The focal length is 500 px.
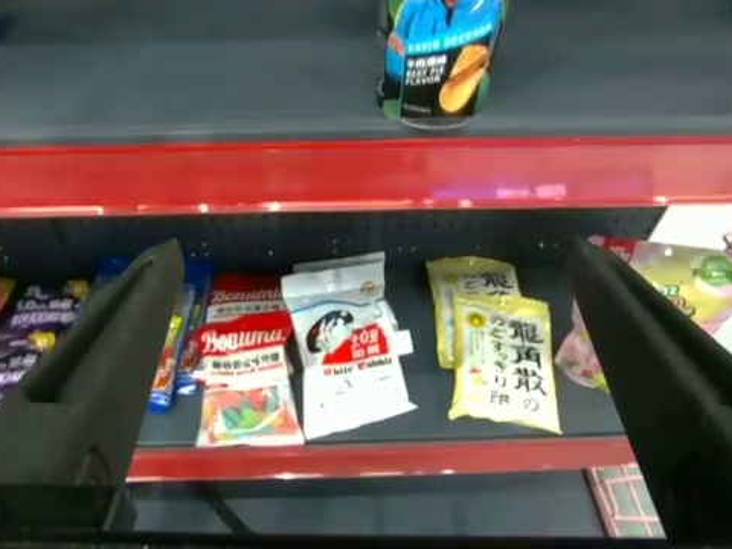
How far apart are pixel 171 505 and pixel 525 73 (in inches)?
35.60

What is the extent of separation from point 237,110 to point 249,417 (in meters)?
0.399

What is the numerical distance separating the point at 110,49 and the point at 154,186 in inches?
6.43

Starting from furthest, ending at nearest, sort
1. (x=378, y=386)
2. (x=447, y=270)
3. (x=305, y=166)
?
(x=447, y=270), (x=378, y=386), (x=305, y=166)

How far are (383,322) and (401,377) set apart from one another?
0.073 metres

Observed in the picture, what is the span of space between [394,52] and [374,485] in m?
0.837

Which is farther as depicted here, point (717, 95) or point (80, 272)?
point (80, 272)

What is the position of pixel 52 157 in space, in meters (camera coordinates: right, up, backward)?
(-0.180, 0.067, -0.278)

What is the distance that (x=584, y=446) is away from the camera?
61.7cm

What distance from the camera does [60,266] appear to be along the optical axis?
733 millimetres

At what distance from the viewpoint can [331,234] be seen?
733mm

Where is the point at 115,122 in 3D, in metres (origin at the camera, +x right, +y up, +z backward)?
(-0.149, 0.090, -0.290)

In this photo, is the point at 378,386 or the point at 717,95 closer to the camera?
the point at 717,95

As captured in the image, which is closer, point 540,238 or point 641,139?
point 641,139

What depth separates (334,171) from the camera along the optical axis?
29.1 cm

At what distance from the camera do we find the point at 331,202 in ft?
0.977

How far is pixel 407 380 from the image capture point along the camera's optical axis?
2.112 ft

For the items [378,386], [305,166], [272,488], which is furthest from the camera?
[272,488]

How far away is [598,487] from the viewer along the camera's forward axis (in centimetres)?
94.2

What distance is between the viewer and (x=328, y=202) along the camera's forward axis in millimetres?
298

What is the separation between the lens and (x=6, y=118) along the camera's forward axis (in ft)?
0.965

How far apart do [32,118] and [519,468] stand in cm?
60.8

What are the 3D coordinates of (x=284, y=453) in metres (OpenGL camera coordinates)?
(-0.096, -0.211, -0.582)
